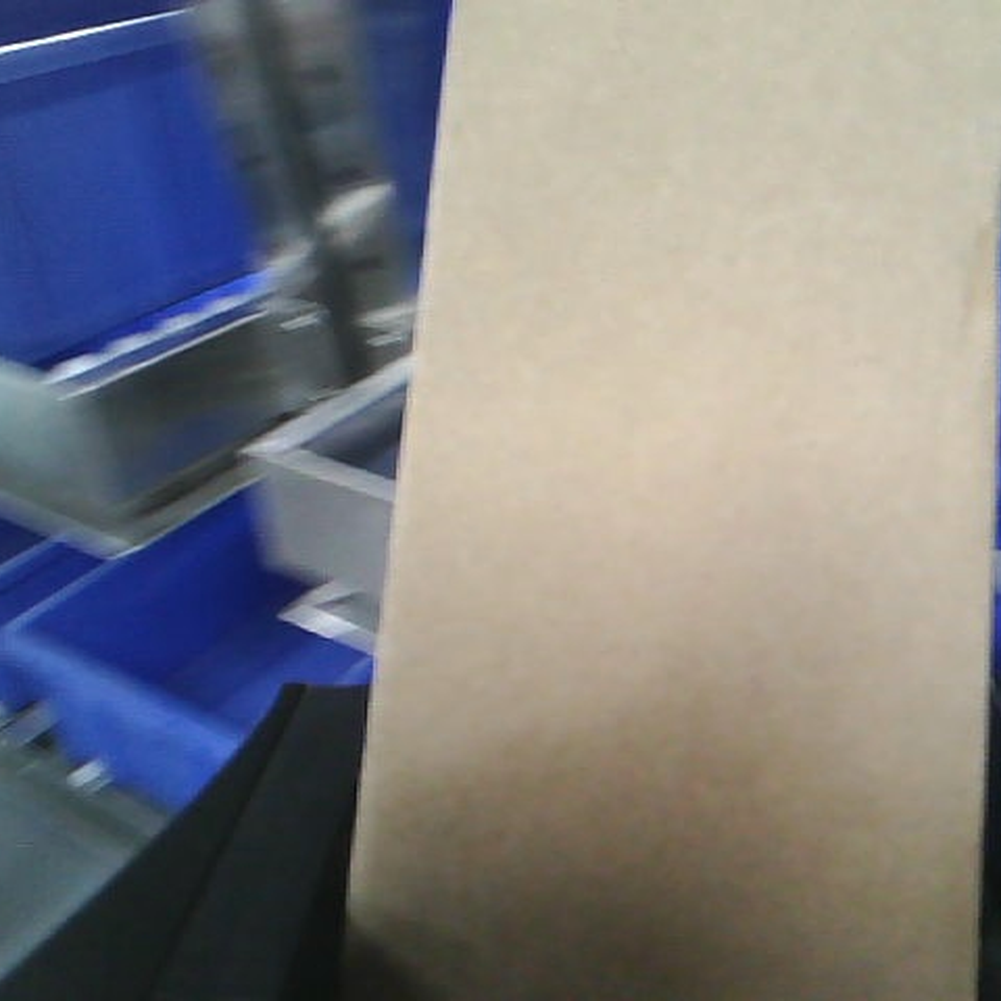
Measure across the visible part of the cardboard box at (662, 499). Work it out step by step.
Real size: about 4.8 cm
Endpoints: (398, 490), (992, 512)
Size in pixels = sqrt((992 - 398)^2 + (512 - 490)^2) = 594 px
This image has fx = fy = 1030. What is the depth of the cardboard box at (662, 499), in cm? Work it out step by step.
Distance = focal length * real size / size in pixels = 1030 * 4.8 / 594 = 8.3 cm
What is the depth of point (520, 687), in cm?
8.3
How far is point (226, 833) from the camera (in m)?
0.080
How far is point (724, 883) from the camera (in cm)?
8.2
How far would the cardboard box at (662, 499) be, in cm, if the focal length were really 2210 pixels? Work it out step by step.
Distance = focal length * real size / size in pixels = 2210 * 4.8 / 594 = 17.9 cm
